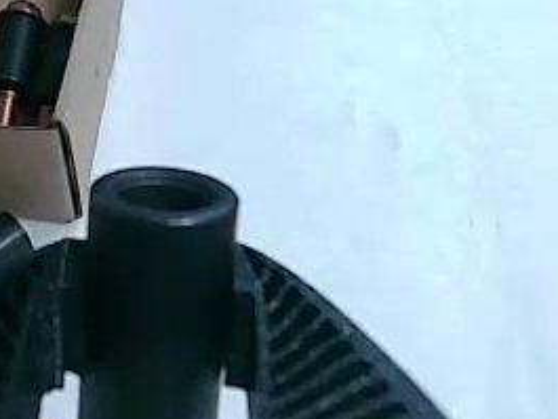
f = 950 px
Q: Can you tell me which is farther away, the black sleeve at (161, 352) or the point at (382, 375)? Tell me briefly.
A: The black sleeve at (161, 352) is deeper.
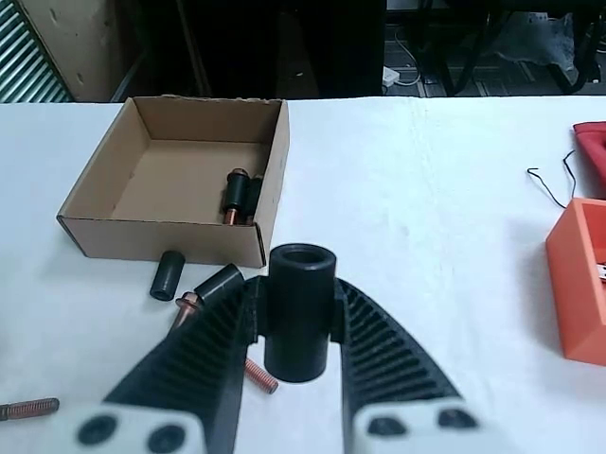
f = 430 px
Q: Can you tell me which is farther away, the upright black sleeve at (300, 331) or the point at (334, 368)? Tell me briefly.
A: The point at (334, 368) is deeper.
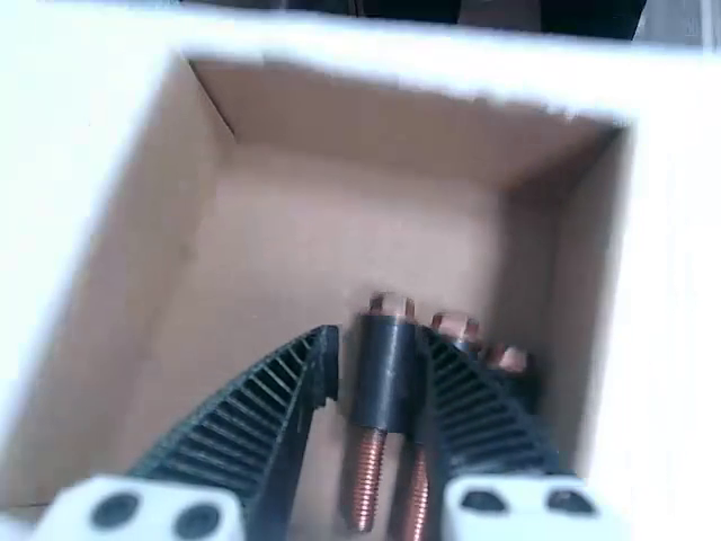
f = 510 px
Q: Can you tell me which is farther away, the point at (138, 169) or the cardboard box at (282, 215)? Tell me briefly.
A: The cardboard box at (282, 215) is deeper.
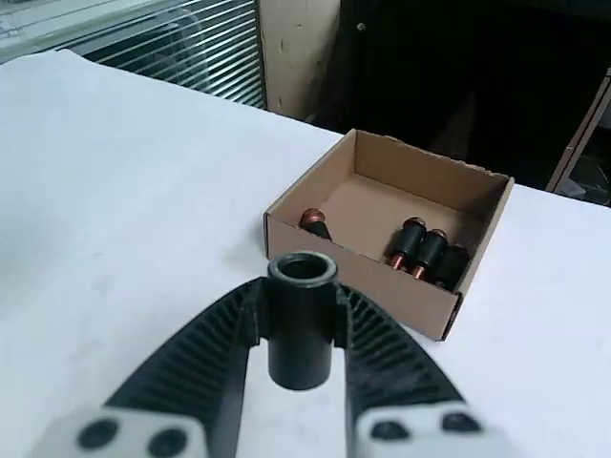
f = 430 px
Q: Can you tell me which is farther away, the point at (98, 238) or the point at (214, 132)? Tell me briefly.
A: The point at (214, 132) is deeper.
